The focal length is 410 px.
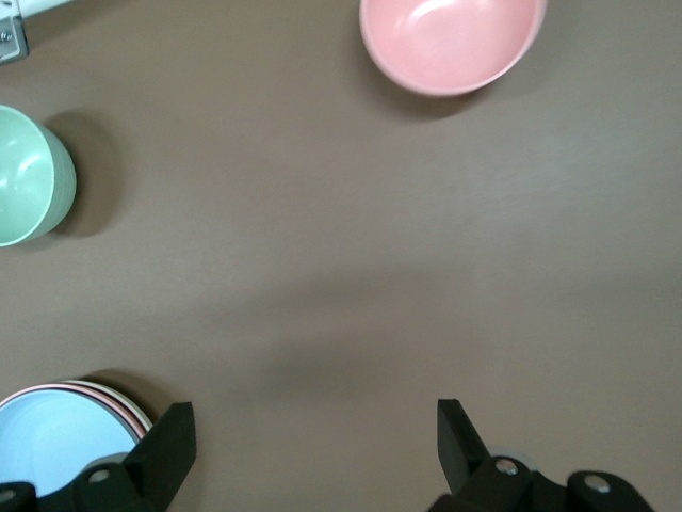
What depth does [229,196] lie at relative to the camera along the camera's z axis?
40.8cm

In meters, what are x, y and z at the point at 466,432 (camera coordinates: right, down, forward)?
(0.037, 0.052, 0.122)

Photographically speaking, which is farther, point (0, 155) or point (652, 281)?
point (0, 155)

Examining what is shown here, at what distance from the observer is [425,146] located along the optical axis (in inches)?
14.62

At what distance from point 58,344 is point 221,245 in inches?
8.79

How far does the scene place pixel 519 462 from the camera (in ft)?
0.34

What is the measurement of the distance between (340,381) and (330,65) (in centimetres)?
29.8

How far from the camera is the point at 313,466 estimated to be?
0.40 m

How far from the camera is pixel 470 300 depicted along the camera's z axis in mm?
370

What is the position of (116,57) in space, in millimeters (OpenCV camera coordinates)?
(-236, -209, 425)

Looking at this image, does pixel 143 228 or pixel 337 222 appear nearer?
pixel 337 222

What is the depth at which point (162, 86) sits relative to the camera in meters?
0.42

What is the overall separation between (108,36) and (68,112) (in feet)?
0.30

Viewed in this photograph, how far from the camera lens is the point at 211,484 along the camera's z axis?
42.3 centimetres

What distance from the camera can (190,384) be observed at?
1.389ft

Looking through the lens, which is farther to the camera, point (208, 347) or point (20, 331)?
point (20, 331)

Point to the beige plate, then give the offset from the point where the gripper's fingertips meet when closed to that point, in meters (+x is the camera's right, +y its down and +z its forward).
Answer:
(94, 385), offset (-0.243, 0.070, 0.252)

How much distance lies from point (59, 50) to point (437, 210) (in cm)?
43.2
